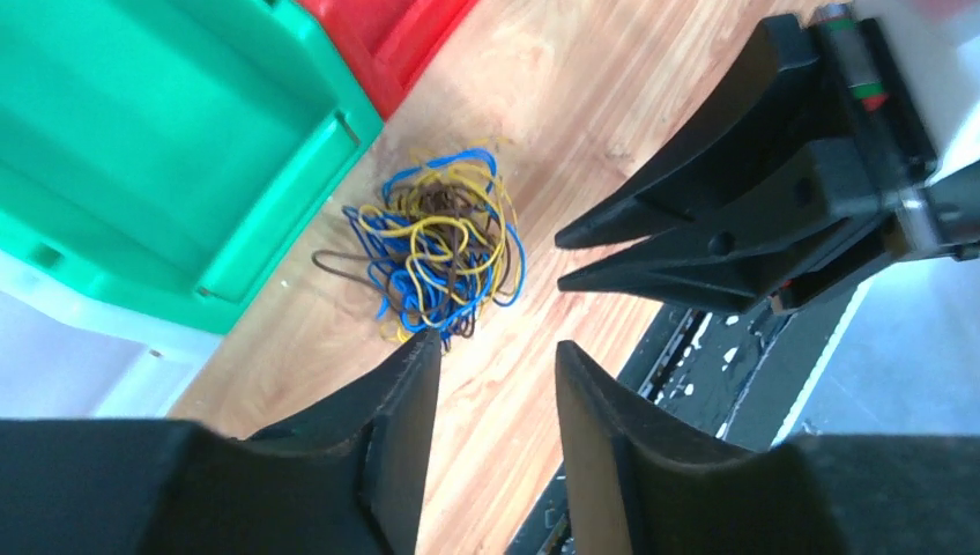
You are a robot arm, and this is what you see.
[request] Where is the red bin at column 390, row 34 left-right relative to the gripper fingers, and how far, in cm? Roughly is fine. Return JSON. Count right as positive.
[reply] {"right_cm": -5}
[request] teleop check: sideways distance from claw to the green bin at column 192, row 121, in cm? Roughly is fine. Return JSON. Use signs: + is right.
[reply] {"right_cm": -15}
